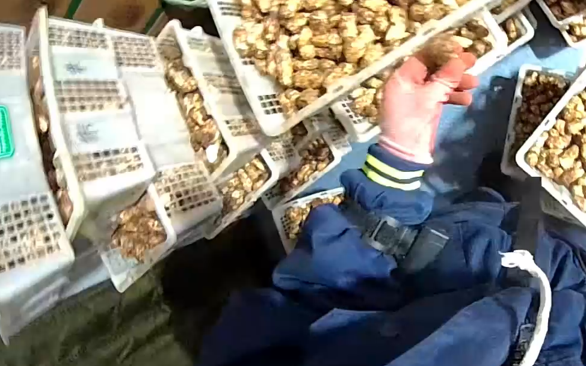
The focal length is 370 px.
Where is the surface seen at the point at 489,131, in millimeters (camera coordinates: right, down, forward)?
(655, -175, 1111)

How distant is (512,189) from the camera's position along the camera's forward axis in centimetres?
115.2

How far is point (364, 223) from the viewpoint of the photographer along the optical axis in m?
0.357

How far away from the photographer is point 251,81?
0.643 m

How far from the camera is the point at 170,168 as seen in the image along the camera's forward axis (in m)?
0.644

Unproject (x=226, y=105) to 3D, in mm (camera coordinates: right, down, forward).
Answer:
(-145, -154, 753)

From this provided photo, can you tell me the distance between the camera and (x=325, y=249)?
0.346 meters

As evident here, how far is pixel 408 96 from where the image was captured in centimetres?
34.2

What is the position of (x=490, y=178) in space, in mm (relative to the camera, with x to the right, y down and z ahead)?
(696, -14, 1183)

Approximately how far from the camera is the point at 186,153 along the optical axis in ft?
2.225

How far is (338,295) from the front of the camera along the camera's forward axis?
1.108ft

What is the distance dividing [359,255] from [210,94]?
20.20 inches

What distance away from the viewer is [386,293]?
338mm
